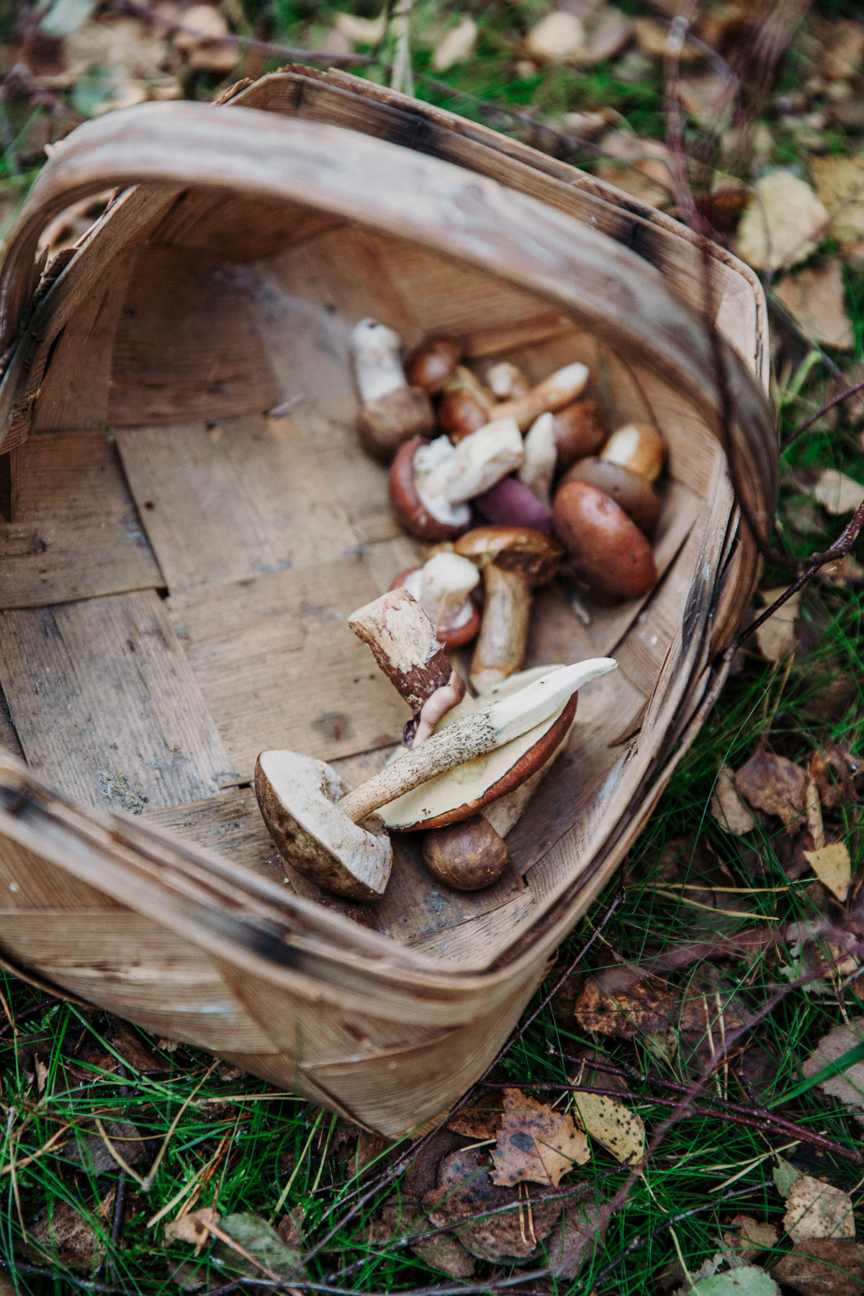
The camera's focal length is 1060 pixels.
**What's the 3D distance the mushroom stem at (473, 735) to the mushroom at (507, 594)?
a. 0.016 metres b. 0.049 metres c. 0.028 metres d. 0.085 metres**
d.

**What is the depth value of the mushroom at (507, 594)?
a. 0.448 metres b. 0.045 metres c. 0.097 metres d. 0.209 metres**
a.

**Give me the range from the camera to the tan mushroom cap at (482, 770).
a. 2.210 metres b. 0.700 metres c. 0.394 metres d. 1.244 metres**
c.

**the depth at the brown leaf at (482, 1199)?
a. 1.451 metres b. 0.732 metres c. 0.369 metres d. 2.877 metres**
c.

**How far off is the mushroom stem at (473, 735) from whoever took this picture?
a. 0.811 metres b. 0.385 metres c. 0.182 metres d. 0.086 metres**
b.

